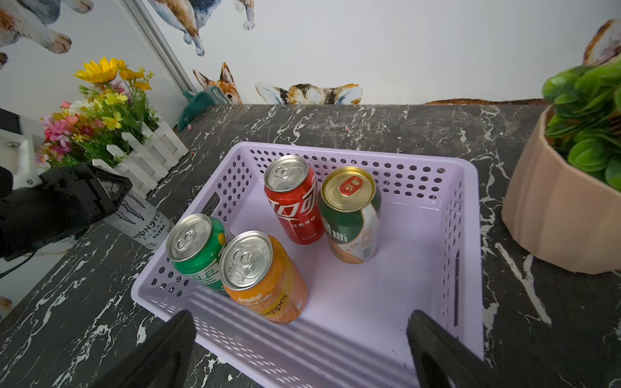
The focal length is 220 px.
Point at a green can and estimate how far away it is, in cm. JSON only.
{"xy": [199, 237], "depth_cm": 23.6}
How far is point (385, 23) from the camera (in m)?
0.398
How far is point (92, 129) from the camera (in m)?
0.412
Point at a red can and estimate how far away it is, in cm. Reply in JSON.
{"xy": [292, 190], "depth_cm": 24.1}
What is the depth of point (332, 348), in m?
0.243
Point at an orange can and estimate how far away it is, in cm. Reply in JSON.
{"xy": [264, 283], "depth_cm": 18.9}
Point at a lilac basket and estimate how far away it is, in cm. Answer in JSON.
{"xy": [343, 345], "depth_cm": 24.2}
